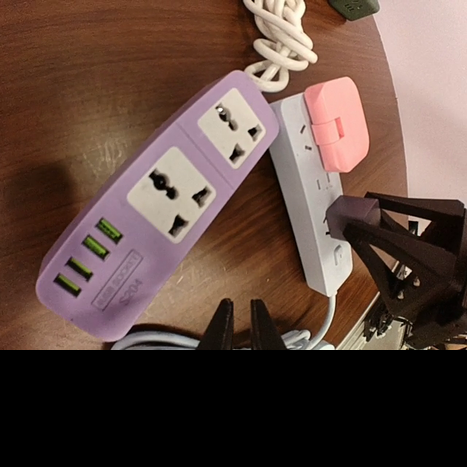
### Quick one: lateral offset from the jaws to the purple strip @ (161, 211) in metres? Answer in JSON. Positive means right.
{"right_m": -0.036}

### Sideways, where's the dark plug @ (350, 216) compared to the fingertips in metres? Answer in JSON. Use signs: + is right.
{"right_m": 0.076}

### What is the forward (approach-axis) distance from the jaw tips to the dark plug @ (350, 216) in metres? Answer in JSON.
{"answer_m": 0.073}

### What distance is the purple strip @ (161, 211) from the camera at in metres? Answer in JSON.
{"answer_m": 0.105}

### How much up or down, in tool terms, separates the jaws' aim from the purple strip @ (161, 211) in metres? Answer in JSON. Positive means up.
{"up_m": 0.031}

